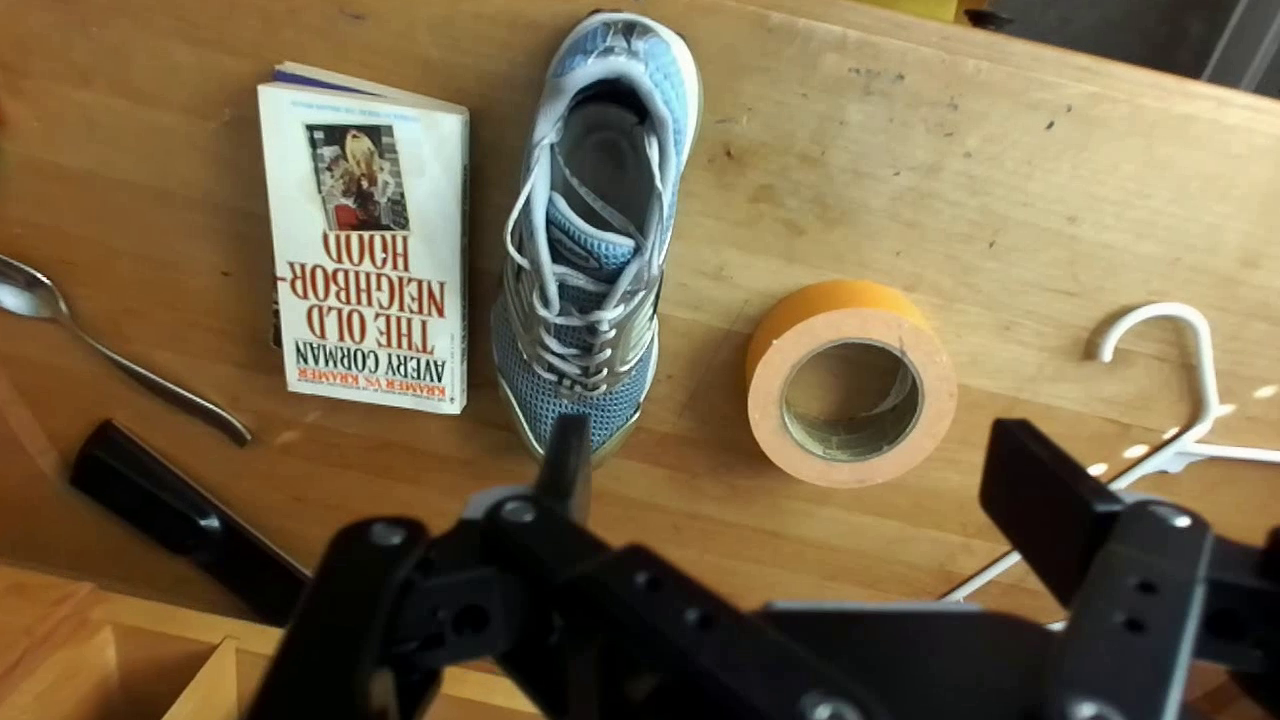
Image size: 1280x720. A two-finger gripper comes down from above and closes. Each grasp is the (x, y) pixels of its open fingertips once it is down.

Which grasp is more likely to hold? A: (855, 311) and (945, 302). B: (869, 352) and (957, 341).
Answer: B

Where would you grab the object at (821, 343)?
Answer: [[882, 363], [955, 337]]

